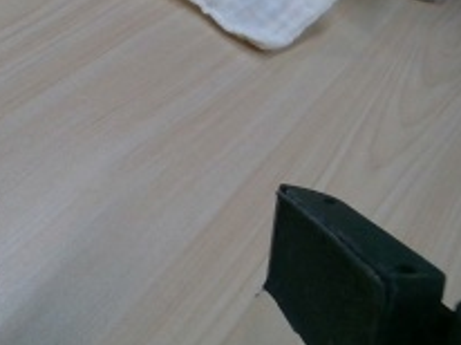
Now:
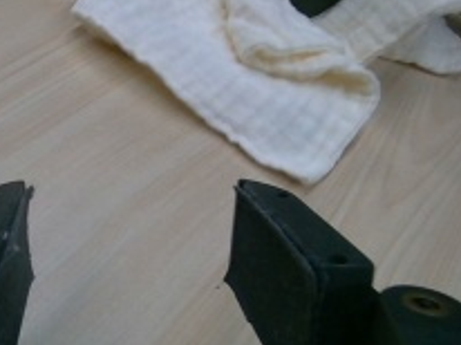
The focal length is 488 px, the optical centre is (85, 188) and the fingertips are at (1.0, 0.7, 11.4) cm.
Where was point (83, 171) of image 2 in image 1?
[65, 138]
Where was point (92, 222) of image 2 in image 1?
[74, 189]
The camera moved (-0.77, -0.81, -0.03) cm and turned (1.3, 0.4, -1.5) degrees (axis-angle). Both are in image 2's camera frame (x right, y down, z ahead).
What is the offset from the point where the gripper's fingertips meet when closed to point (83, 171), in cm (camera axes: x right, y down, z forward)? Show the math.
In image 1: (65, 138)
Lens distortion: small
Corrected for the turn = (65, 138) rotated by (-1.3, -0.4, 1.5) degrees = (63, 149)
Disparity in y = 149 - 171 = -22 px
Pixels from centre = 149 - 188 = -39 px
Depth = (focal length × move down - pixels from centre × move ahead) / disparity = (488 × (-0.81) - (-39) × (-0.03)) / (-22) = (-395.28 - 1.17) / (-22) = -396.45 / (-22) = 18.0 cm
Right of the camera = (x - centre x) × depth / focal length = (83 - 85) × 18.0 / 488 = -0.1 cm
Down from the camera = (y - centre y) × depth / focal length = (171 - 188) × 18.0 / 488 = -0.6 cm
From the fingertips = (right, down, depth) - fingertips = (-0.1, -0.6, 18.0) - (1.0, 0.7, 11.4) = (-1.1, -1.3, 6.6) cm
Would the fingertips close on that exact spot? no
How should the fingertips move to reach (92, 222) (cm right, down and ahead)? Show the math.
In image 1: (74, 189)
Lens distortion: small
Corrected for the turn = (74, 189) rotated by (-1.3, -0.4, 1.5) degrees = (70, 200)
Disparity in x = 70 - 92 = -22 px
Pixels from centre = 70 - 85 = -15 px
Depth = (focal length × move right - pixels from centre × move ahead) / disparity = (488 × (-0.77) - (-15) × (-0.03)) / (-22) = (-375.76 - 0.45) / (-22) = -376.21 / (-22) = 17.1 cm
Right of the camera = (x - centre x) × depth / focal length = (92 - 85) × 17.1 / 488 = 0.2 cm
Down from the camera = (y - centre y) × depth / focal length = (222 - 188) × 17.1 / 488 = 1.2 cm
From the fingertips = (right, down, depth) - fingertips = (0.2, 1.2, 17.1) - (1.0, 0.7, 11.4) = (-0.8, 0.5, 5.7) cm
Would the fingertips close on that exact spot? no
